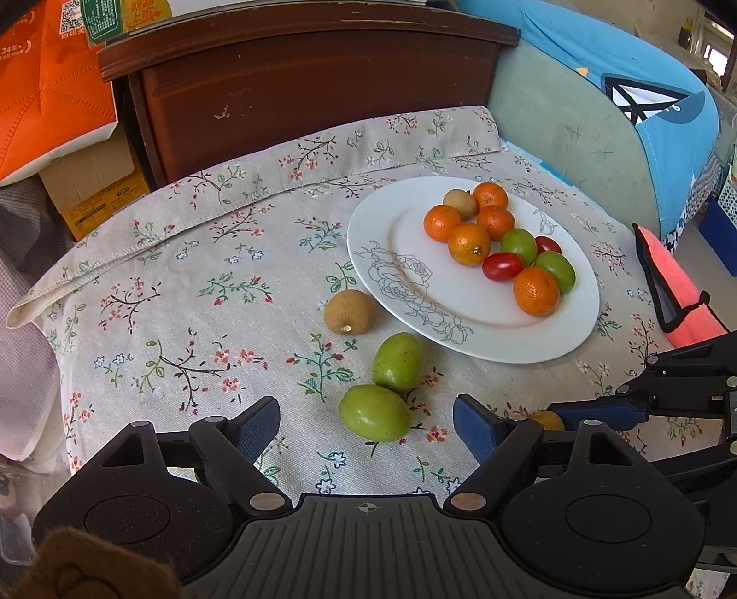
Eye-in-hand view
### If the photo were rotated 180 degrees, which side would the floral cloth seen at (183, 313) end up on, right or left?
right

### If you stood where the camera is, facing the same way, which way, right or left, would you turn your head to look straight at the floral cloth seen at (183, 313)?
left

